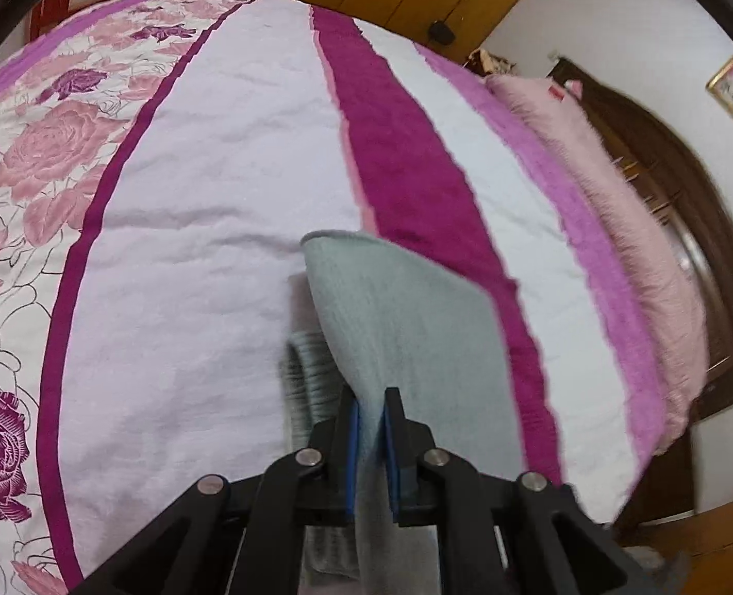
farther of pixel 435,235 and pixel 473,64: pixel 473,64
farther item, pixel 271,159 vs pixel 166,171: pixel 271,159
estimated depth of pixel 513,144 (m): 0.694
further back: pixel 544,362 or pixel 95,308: pixel 544,362
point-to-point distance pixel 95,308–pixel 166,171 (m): 0.117
